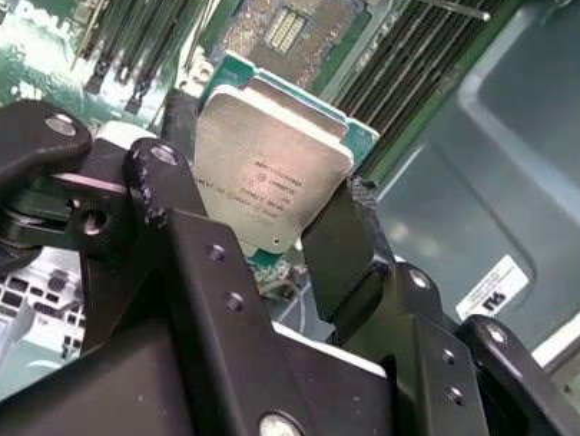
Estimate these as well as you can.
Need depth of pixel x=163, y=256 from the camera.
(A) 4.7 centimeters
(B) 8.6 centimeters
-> B
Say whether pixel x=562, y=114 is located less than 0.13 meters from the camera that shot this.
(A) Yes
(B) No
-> B
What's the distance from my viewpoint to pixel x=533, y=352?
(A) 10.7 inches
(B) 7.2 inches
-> B
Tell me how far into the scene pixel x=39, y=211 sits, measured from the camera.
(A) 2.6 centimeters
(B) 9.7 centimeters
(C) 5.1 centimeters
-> B
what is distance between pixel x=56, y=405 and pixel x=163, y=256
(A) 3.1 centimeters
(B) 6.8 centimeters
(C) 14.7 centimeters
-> A
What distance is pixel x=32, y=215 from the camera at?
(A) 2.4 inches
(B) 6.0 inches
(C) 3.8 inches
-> C
